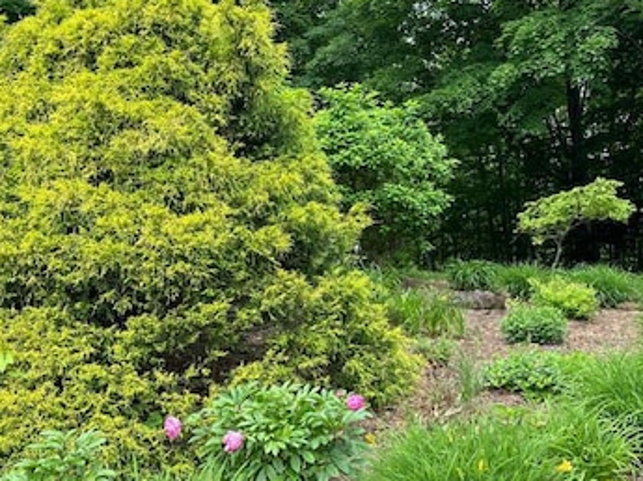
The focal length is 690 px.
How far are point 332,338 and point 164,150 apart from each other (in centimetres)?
115

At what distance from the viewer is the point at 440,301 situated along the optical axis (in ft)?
19.6

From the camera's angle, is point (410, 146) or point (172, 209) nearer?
point (172, 209)

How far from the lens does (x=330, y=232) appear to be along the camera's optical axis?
3371 millimetres

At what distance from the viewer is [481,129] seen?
15.7 m

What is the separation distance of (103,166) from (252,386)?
121cm

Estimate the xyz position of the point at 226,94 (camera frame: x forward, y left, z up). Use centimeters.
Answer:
(346, 46, 71)

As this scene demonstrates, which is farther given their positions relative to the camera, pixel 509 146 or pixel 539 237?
pixel 509 146

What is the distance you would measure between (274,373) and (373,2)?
11.8 meters

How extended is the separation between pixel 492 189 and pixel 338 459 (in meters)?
18.2

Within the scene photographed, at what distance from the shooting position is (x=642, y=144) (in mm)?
18923

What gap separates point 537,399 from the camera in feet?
12.5

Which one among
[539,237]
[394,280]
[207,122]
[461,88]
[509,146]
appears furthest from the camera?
[509,146]

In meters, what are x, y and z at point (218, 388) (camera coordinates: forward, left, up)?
(2.93, 0.44, -0.64)

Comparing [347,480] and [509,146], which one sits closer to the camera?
[347,480]

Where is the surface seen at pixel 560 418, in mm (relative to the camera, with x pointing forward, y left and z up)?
(2950, -1063, -793)

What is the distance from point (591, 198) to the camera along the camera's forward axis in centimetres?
810

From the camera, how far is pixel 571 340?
5.46 meters

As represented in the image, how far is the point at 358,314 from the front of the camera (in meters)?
3.36

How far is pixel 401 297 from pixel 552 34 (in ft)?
26.4

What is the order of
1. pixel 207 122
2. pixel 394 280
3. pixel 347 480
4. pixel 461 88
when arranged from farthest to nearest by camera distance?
pixel 461 88 → pixel 394 280 → pixel 207 122 → pixel 347 480

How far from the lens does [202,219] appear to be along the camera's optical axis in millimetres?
3025

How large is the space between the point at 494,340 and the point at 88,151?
11.7 feet
